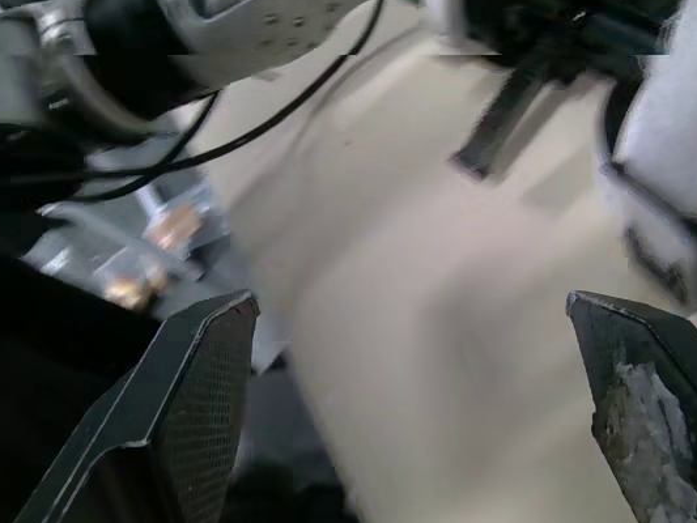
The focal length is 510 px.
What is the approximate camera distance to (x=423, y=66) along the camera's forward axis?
0.251 m

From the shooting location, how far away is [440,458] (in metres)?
0.162

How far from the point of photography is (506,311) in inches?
6.71

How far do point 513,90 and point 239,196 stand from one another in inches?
6.69

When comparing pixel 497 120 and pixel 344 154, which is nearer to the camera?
pixel 497 120

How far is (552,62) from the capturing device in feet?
0.547

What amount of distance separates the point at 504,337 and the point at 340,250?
9.0cm

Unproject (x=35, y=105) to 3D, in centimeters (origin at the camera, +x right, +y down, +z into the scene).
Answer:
(-13.4, -6.7, 22.6)

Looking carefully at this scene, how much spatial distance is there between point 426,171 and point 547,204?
5.9cm

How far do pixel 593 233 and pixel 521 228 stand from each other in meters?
0.025

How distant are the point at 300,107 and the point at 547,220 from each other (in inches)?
6.70

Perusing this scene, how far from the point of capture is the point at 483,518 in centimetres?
14.6

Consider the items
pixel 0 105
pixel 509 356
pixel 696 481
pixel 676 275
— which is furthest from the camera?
pixel 0 105

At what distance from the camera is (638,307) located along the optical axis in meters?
0.079

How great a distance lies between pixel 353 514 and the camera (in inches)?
6.74

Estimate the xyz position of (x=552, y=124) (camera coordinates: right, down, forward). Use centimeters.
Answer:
(7.8, -5.2, 19.1)

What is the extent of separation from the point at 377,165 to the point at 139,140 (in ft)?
0.374

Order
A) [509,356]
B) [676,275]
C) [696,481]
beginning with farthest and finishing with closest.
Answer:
[509,356] → [676,275] → [696,481]

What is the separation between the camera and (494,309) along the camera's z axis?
174 millimetres

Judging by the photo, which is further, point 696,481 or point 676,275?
point 676,275

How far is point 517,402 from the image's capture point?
0.509 feet

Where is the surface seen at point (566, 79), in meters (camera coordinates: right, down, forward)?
(0.077, -0.065, 0.178)

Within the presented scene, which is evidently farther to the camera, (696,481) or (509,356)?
(509,356)
